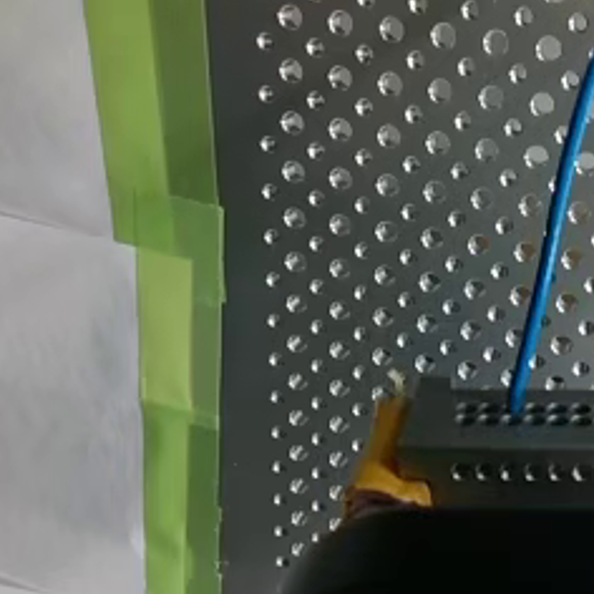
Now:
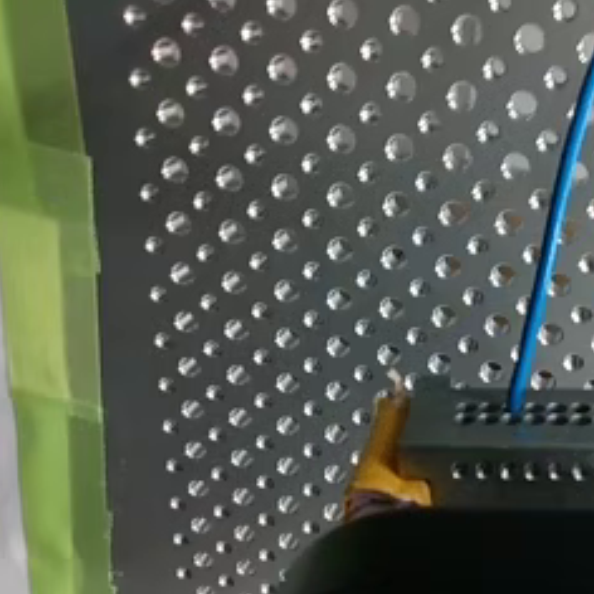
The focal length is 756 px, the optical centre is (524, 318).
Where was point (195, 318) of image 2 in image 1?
[303, 340]
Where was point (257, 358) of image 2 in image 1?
[356, 373]
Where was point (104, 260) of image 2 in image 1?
[229, 292]
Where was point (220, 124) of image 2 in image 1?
[333, 181]
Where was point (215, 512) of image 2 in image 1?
[312, 506]
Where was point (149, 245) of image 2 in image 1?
[269, 279]
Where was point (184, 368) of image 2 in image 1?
[293, 383]
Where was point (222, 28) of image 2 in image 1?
[339, 104]
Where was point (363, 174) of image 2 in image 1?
[451, 220]
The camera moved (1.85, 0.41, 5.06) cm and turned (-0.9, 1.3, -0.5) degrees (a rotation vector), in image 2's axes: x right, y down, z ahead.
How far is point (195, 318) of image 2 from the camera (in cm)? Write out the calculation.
Match in image 1: (303, 340)
Lens distortion: small
With the camera's turn undone = (303, 340) rotated by (0.9, -1.3, 0.5) degrees = (284, 326)
Shift in x = 284 - 195 = 89 px
Pixels from centre = 284 - 524 = -240 px
Depth = (focal length * move right - pixels from centre * move ahead) / shift = (756 * 1.85 - (-240) * 5.06) / 89 = (1398.6 - (-1214.4)) / 89 = 2613 / 89 = 29.4 cm
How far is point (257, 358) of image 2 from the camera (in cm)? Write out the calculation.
Match in image 1: (356, 373)
Lens distortion: small
With the camera's turn undone = (356, 373) rotated by (0.9, -1.3, 0.5) degrees = (338, 360)
Shift in x = 338 - 257 = 81 px
Pixels from centre = 338 - 524 = -186 px
Depth = (focal length * move right - pixels from centre * move ahead) / shift = (756 * 1.85 - (-186) * 5.06) / 81 = (1398.6 - (-941.16)) / 81 = 2339.76 / 81 = 28.9 cm
